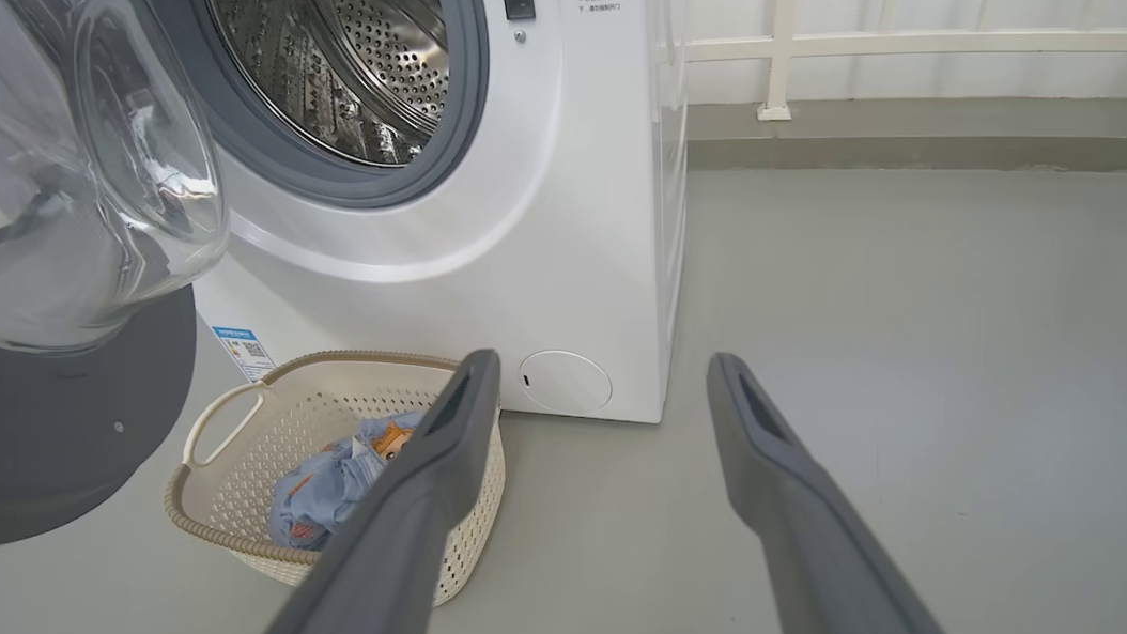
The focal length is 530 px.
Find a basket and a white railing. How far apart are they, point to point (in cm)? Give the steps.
Basket: at (337, 386), depth ≈ 60.5 cm
White railing: at (922, 42), depth ≈ 105.3 cm
Offset across the image ≈ 114.5 cm
Depth offset = 105.3 - 60.5 = 44.8 cm
Straight-line distance = sqrt(offset across the image^2 + depth offset^2) = sqrt(114.5^2 + 44.8^2) = 123.0 cm
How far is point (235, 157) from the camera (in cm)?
51.5
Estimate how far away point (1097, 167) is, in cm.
101.3
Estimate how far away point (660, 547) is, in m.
0.504
